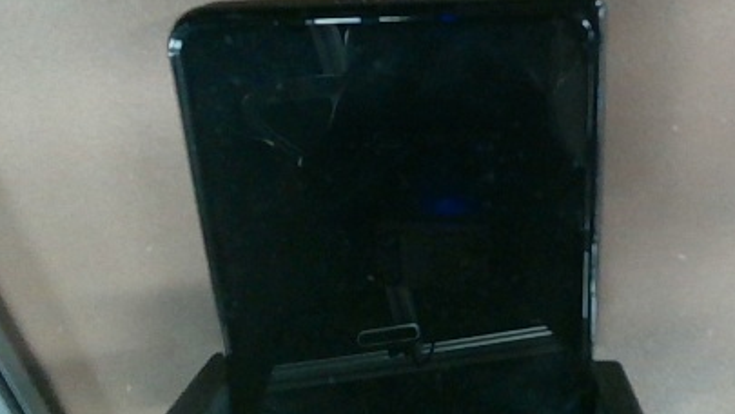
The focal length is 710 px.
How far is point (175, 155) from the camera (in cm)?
13.8
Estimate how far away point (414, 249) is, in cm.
12.3
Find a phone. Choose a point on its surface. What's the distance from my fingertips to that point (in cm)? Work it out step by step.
Where the fingertips would meet: pixel (422, 385), depth ≈ 16.4 cm
Phone: pixel (394, 149), depth ≈ 11.7 cm
Ahead = object depth − fingertip depth = 11.7 − 16.4 = -4.7 cm
Right of the fingertips ≈ -0.2 cm
Down from the fingertips ≈ -5.6 cm
Distance = √(ahead² + right² + down²) = √((-4.7)² + (-0.2)² + (-5.6)²) = 7.3 cm
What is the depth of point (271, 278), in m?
0.124
